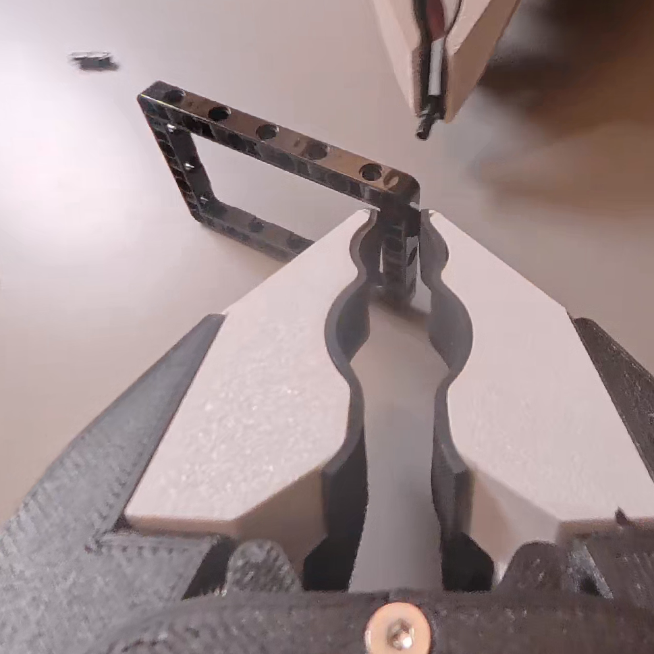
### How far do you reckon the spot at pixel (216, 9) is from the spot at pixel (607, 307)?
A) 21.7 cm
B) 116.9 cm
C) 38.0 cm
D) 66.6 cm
A

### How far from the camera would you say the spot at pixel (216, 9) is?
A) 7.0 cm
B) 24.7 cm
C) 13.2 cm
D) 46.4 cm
B

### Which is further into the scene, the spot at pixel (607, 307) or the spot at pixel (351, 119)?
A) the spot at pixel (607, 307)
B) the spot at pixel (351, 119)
B

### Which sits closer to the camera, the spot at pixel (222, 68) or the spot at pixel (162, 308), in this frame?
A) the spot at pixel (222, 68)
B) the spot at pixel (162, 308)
B

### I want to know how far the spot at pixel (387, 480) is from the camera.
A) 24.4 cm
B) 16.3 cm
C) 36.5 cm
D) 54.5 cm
B

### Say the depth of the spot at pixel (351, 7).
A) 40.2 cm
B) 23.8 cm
B

